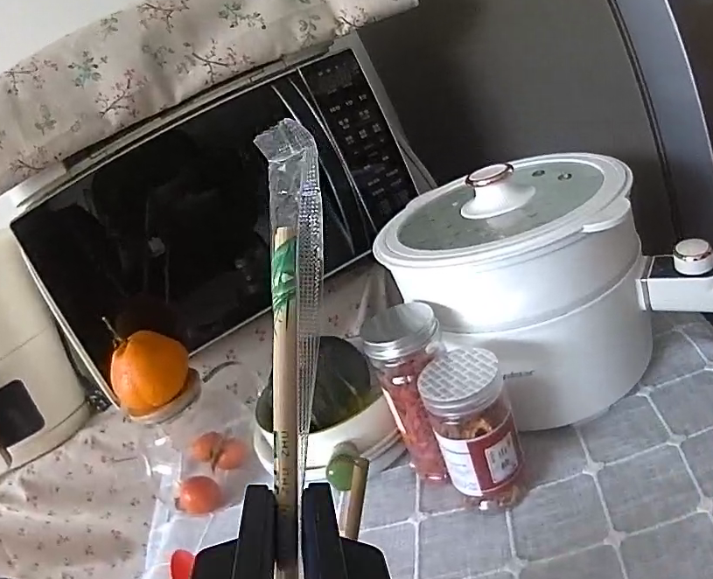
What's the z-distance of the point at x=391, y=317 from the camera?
0.406 m
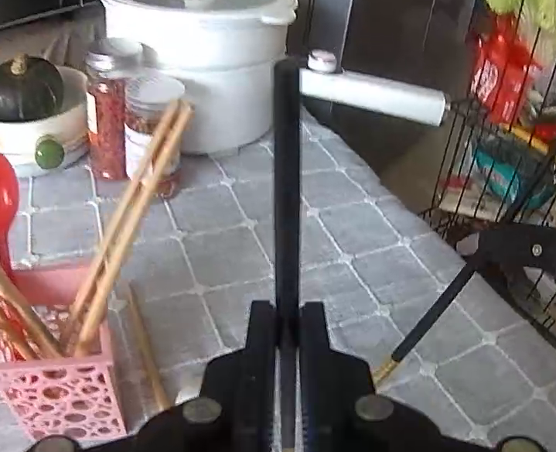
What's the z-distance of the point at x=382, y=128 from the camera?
1.025 m
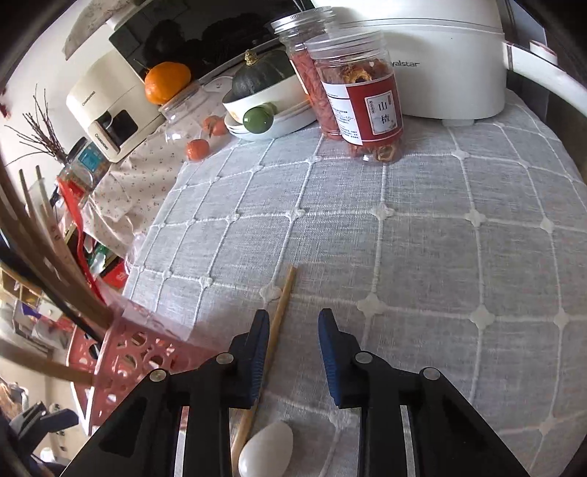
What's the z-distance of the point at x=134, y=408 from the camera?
0.045 m
